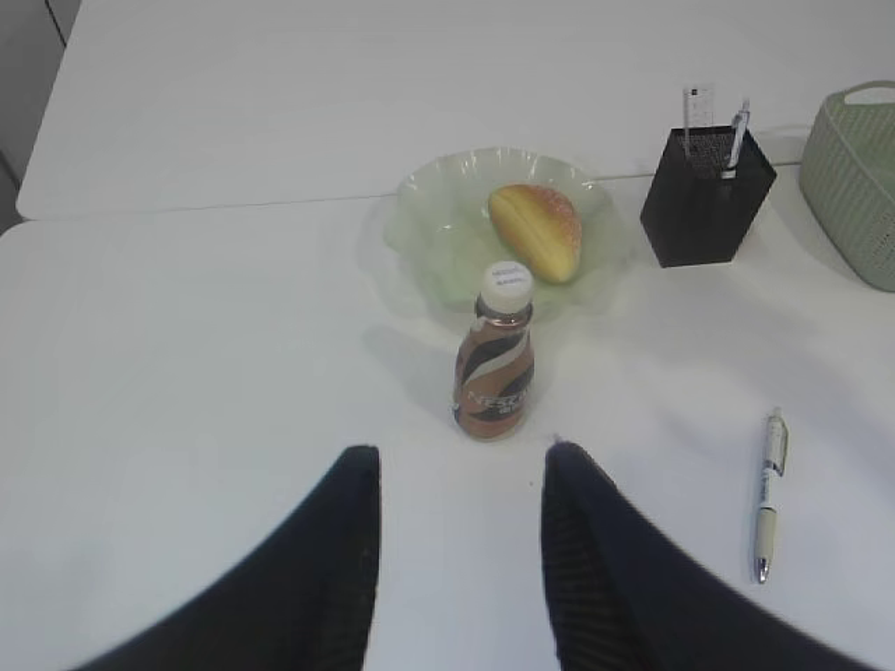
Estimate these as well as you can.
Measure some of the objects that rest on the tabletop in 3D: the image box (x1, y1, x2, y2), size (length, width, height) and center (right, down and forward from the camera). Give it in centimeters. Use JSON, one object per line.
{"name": "brown bottle", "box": [453, 261, 534, 439], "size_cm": [4.5, 4.3, 16.4], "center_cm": [3.2, 2.6, 47.5]}

